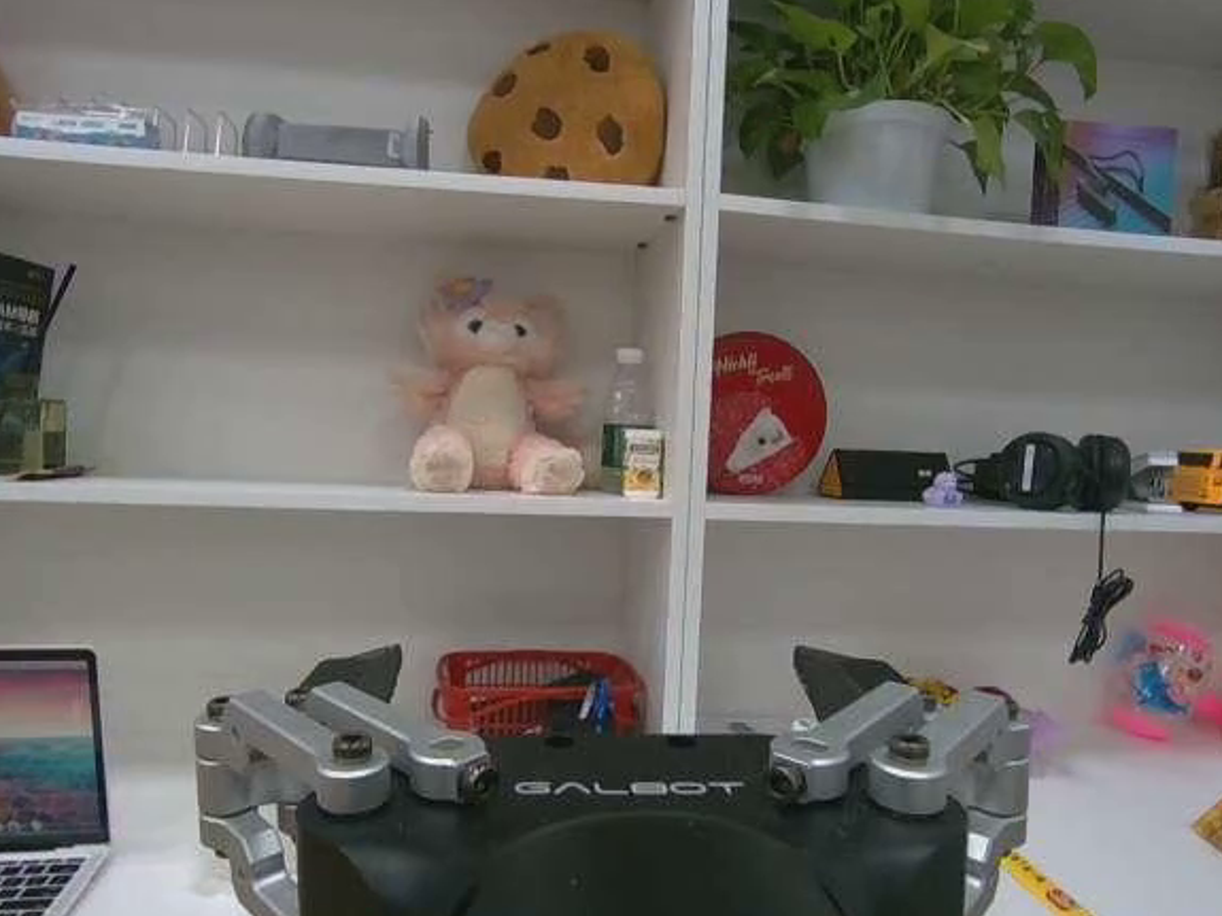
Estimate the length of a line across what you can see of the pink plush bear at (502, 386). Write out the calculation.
Physical size ≈ 21.6 cm
Edges: (402, 386), (576, 386)
Size in pixels = 576 - 402 = 174 px
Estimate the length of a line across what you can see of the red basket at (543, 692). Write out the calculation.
Physical size ≈ 25.5 cm
Edges: (434, 692), (645, 692)
Size in pixels = 645 - 434 = 211 px
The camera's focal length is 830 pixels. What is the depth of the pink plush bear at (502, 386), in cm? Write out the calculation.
Depth = focal length * physical size / size in pixels = 830 * 21.6 / 174 = 103.0 cm
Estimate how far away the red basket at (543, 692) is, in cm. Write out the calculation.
Depth = focal length * physical size / size in pixels = 830 * 25.5 / 211 = 100.3 cm
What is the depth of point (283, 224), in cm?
105.2
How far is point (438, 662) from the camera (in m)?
1.101
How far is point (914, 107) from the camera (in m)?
0.957
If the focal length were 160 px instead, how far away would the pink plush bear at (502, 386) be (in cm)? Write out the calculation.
Depth = focal length * physical size / size in pixels = 160 * 21.6 / 174 = 19.9 cm
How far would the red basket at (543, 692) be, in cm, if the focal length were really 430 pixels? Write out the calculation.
Depth = focal length * physical size / size in pixels = 430 * 25.5 / 211 = 52.0 cm
